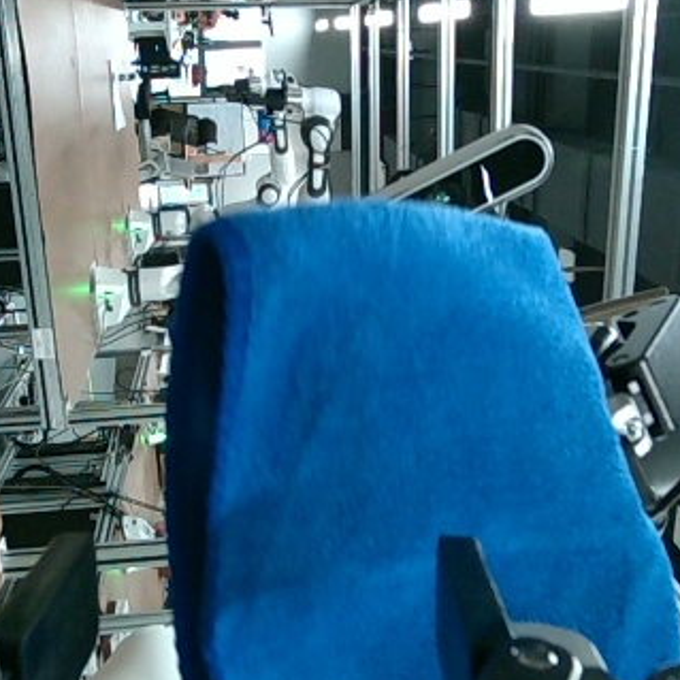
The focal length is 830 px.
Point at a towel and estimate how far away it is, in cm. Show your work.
Pixel: (397, 410)
Edge pixels: (166, 515), (629, 471)
Span in the image = √((629 - 166)² + (515 - 471)²) = 465 px
Actual span ≈ 10.3 cm
Distance from the camera = focal length · actual span / span in the image = 830 · 10.3 / 465 = 18.4 cm
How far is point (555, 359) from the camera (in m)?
0.189
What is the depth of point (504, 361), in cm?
18.6
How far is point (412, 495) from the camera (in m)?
0.175
